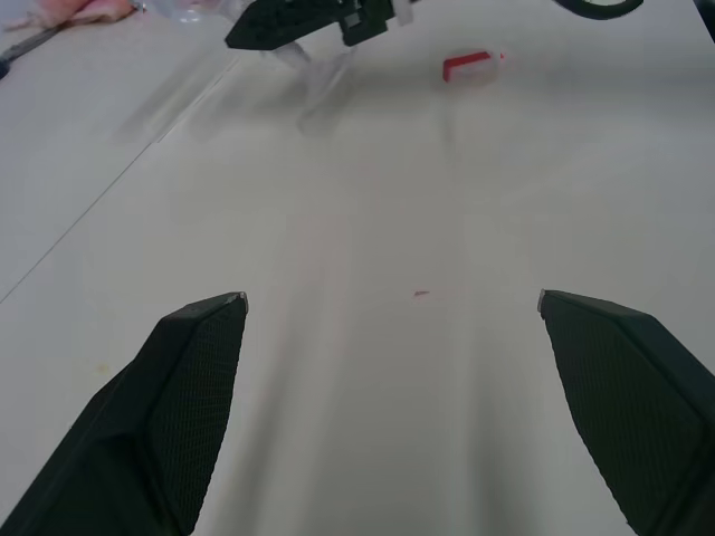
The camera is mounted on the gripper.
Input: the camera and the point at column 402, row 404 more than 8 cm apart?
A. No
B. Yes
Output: B. Yes
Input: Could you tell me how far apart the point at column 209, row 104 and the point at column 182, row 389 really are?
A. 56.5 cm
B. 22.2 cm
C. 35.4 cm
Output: C. 35.4 cm
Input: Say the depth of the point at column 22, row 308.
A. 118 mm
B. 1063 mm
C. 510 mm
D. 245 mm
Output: D. 245 mm
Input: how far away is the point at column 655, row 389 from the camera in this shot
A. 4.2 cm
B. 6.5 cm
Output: B. 6.5 cm
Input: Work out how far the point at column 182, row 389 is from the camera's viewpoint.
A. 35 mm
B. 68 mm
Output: B. 68 mm
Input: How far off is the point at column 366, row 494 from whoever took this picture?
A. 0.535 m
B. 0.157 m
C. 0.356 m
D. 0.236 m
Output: B. 0.157 m
